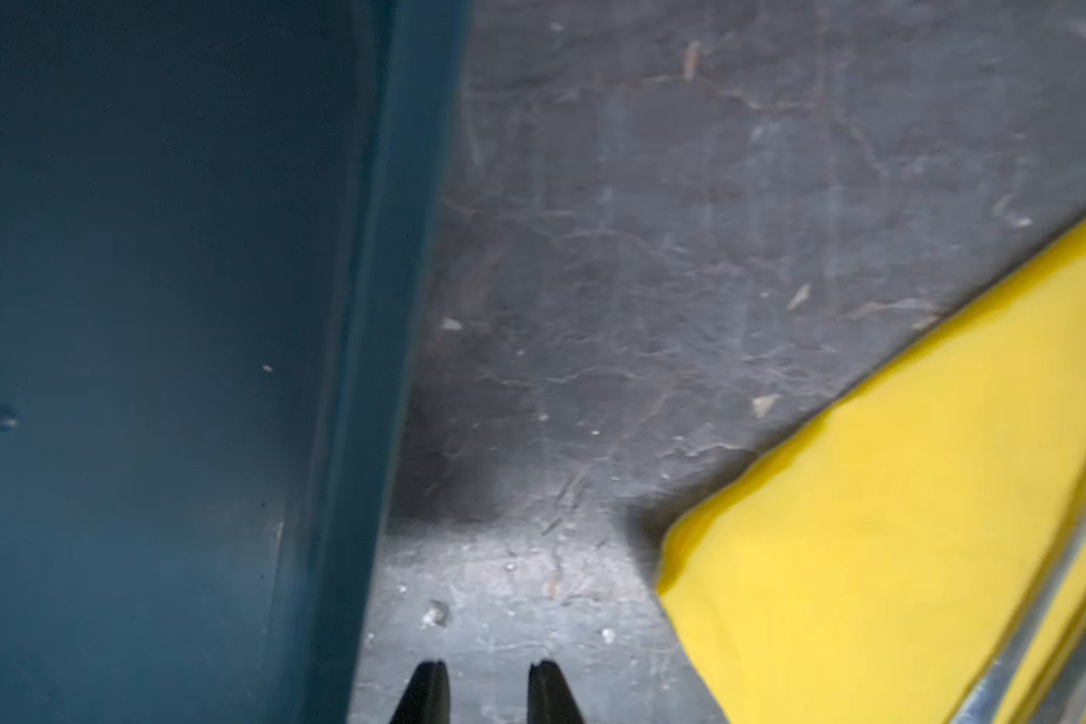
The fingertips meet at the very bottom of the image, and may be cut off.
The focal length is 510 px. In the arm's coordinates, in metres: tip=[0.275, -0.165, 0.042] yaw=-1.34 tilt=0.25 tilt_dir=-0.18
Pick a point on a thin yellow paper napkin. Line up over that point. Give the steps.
Thin yellow paper napkin: pixel (849, 574)
Where the gripper would land: (462, 591)
Offset right in the image ≈ 0.099 m
Offset up in the image ≈ 0.001 m
Image right, in the arm's axes = (cos(yaw), sin(yaw)) = (cos(-1.34), sin(-1.34)) = (0.229, -0.973)
Image up, in the arm's axes = (-sin(yaw), cos(yaw)) = (0.973, 0.229)
Move = offset right · image right + offset up · image up = 0.099 · (0.229, -0.973) + 0.001 · (0.973, 0.229) = (0.024, -0.096) m
Target = tip + move = (0.275, -0.165) + (0.024, -0.096) = (0.299, -0.261) m
Length of the move = √(0.024² + (-0.096)²) = 0.099 m
Already lined up (within 0.02 m)? 0.099 ≥ 0.02, so no
